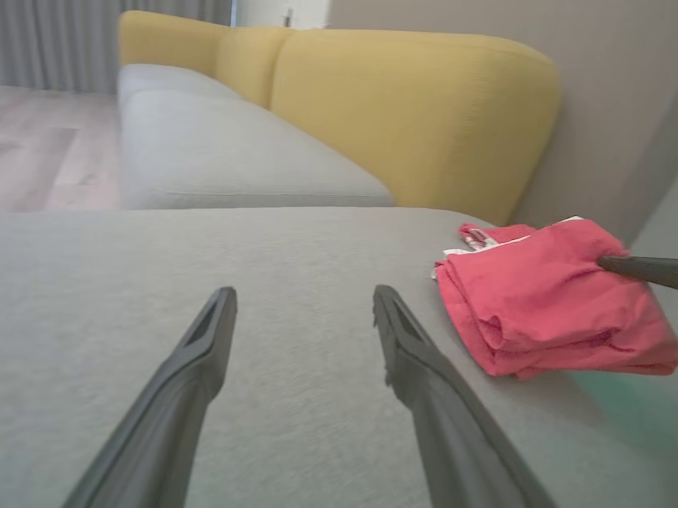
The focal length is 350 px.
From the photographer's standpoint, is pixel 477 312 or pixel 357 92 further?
pixel 357 92

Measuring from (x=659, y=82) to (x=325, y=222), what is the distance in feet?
2.39

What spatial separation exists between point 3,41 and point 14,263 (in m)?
3.59

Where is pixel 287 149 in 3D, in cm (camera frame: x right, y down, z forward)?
(-12.2, -24.8, 82.1)

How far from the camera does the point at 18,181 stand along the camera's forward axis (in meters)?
1.15

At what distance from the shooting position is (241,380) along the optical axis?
0.21m

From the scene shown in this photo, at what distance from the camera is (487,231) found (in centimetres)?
50.3

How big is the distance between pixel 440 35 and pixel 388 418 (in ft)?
2.88

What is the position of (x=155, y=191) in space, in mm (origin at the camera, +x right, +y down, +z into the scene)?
(-309, -106, 556)

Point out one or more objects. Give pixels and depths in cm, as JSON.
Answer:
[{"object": "garment", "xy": [544, 311], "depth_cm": 28.2}]

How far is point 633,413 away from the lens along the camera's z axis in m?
0.30

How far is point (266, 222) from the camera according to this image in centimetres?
41.0

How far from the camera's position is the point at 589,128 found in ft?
2.64

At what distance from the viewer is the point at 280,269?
12.58 inches

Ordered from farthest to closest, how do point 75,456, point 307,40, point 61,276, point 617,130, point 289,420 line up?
point 307,40
point 617,130
point 61,276
point 289,420
point 75,456

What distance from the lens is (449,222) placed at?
0.57 metres

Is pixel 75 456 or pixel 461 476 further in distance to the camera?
pixel 75 456

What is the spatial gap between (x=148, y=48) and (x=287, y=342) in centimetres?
279.1
